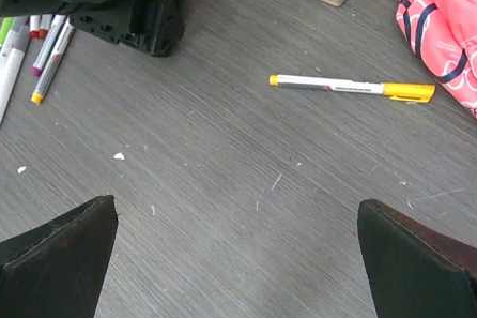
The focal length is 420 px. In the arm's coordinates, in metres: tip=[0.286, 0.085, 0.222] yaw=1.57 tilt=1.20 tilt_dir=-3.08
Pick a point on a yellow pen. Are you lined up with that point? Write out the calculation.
Yellow pen: at (402, 92)
Spot straight below the gripper: (281, 258)
Error right in the picture ~ 0.109 m
Error up in the picture ~ 0.133 m
Picture right, in the arm's axes = (cos(yaw), sin(yaw)) = (cos(1.57), sin(1.57)) = (0.001, 1.000)
Picture up, in the arm's axes = (-sin(yaw), cos(yaw)) = (-1.000, 0.001)
Move = error right * picture right + error up * picture up = 0.109 * (0.001, 1.000) + 0.133 * (-1.000, 0.001) = (-0.133, 0.109) m
New position = tip + move = (0.286, 0.085) + (-0.133, 0.109) = (0.153, 0.194) m
Distance to move = sqrt((-0.133)**2 + 0.109**2) = 0.172 m
Lined up (within 0.02 m)? 0.172 >= 0.02, so no
